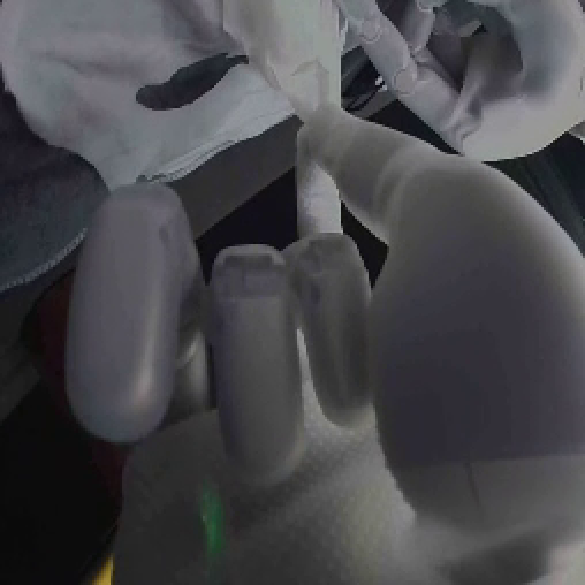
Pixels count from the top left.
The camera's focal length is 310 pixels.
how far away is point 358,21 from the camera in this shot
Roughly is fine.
Approximately 14 cm.

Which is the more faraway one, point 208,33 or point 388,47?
Point 388,47.

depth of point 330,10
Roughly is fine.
Approximately 14 cm.

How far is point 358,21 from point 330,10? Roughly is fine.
Approximately 2 cm.

